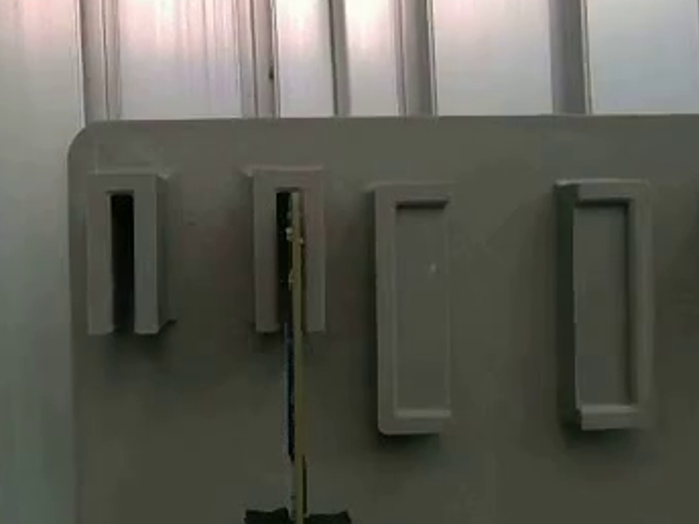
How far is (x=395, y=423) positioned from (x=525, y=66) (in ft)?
0.31

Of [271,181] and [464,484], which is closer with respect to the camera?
[271,181]

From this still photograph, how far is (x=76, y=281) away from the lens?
191 mm

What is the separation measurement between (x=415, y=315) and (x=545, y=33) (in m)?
0.08

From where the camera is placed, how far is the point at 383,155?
20.0 centimetres

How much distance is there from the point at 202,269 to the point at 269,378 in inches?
1.24

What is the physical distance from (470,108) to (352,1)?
40 mm

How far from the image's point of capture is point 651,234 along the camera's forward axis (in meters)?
0.21

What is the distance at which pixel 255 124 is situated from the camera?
0.20m

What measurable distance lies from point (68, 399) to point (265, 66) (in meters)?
0.10

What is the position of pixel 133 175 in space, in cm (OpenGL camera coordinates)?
(-4.8, 1.9, -17.3)

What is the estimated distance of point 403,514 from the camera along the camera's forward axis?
0.20m

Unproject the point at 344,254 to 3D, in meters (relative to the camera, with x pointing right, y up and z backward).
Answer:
(-0.002, 0.002, -0.198)

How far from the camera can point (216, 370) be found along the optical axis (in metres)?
0.20

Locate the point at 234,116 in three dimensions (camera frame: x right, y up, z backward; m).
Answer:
(-0.029, 0.036, -0.198)

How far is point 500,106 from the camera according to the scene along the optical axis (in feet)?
0.69

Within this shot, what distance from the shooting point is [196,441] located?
196 mm

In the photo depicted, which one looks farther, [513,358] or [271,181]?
[513,358]

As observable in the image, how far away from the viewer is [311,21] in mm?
202

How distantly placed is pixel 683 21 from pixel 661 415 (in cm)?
10.1
